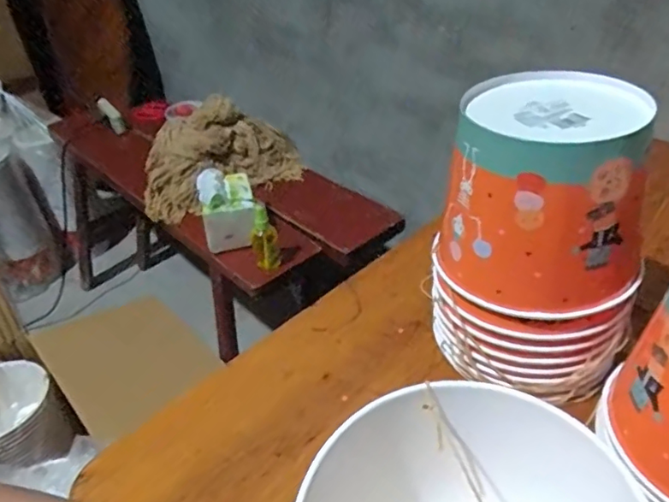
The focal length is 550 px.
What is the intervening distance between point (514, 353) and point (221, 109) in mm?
897

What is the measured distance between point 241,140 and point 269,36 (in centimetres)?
33.1

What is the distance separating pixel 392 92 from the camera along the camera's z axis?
1197 millimetres

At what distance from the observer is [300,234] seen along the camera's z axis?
3.130 ft

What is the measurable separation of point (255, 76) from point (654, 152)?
98.8cm

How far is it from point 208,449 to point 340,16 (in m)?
1.005

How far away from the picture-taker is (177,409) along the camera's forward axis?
46.7 centimetres

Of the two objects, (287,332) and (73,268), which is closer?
(287,332)

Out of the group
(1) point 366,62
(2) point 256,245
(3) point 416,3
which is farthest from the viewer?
(1) point 366,62

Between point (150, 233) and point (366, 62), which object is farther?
point (150, 233)

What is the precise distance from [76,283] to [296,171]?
2.850 feet

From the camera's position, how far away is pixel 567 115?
1.283 feet

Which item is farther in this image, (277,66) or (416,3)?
(277,66)

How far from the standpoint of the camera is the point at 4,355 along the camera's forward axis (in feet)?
2.990

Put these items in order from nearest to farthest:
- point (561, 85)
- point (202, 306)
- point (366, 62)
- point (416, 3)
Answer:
point (561, 85) → point (416, 3) → point (366, 62) → point (202, 306)

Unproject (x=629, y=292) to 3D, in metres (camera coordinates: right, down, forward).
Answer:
(0.227, 0.032, 0.415)

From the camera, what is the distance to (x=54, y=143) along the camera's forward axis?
4.826ft

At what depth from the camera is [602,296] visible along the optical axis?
1.328 feet

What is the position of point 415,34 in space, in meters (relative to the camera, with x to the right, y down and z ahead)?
(0.160, -0.426, 1.081)

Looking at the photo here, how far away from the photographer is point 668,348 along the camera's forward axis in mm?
336

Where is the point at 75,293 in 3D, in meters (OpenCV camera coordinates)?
(-0.786, 0.131, 1.686)

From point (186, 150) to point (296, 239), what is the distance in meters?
0.360

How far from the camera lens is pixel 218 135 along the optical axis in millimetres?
1167
